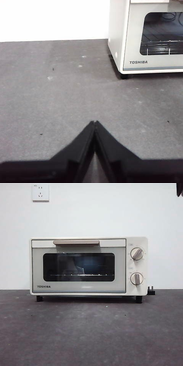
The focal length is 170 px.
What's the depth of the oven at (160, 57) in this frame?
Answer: 38.6 cm.
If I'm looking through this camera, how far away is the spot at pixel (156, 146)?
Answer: 25.7 cm.
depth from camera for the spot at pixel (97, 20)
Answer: 67.2 cm.
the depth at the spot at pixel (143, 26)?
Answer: 34.7 cm.
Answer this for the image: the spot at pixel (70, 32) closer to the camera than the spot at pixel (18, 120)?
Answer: No.
